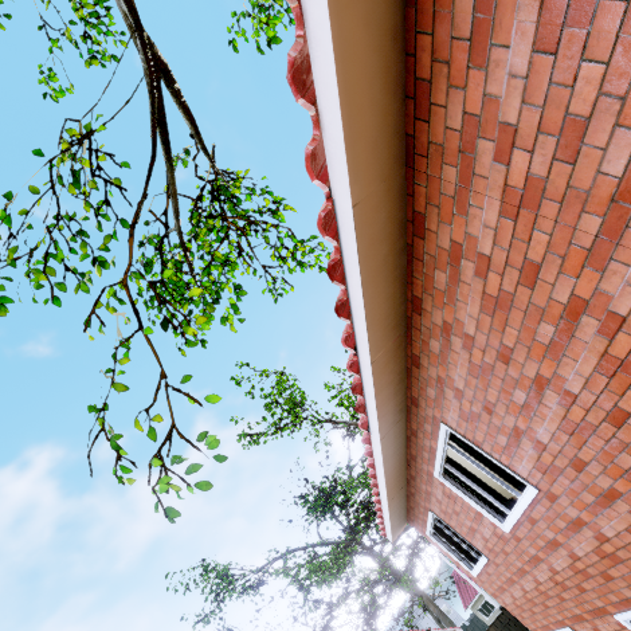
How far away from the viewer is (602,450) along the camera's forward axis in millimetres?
3640

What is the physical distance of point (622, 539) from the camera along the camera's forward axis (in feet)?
13.8

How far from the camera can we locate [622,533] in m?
4.15

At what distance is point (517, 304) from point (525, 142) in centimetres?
127

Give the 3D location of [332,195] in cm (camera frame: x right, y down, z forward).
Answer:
(14, -87, 327)

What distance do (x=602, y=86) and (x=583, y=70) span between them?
0.40ft

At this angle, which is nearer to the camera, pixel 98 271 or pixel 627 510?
pixel 627 510

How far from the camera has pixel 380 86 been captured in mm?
2826

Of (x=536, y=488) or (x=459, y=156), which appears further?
(x=536, y=488)

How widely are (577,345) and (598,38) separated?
6.55ft

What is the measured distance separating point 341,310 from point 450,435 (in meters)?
3.05

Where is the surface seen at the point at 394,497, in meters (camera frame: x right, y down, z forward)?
(1.62, 3.72, 8.37)

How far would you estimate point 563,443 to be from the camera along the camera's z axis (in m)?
3.99

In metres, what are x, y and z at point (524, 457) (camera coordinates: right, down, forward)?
(2.39, 1.62, 4.66)

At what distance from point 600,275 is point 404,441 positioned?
4893mm

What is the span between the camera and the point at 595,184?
2415mm

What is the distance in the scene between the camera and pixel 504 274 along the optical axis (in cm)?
330

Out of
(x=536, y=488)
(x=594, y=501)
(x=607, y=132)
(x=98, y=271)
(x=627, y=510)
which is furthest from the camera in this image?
(x=98, y=271)

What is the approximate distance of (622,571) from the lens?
4576 mm

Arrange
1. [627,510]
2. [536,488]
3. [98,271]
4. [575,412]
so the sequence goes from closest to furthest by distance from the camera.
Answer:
[575,412] < [627,510] < [536,488] < [98,271]

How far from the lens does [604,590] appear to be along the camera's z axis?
515cm

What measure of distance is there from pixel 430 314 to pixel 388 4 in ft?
8.54

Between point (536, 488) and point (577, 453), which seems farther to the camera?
point (536, 488)
